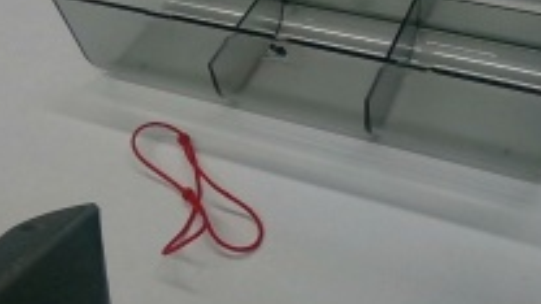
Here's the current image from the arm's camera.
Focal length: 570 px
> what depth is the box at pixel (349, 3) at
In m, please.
0.252 m
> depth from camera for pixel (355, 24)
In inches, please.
9.5 in
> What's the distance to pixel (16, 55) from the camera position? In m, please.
0.267 m
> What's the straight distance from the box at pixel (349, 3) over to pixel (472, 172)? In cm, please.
10.2 cm
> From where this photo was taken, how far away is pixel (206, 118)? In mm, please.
225 mm
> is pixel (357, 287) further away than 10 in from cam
no
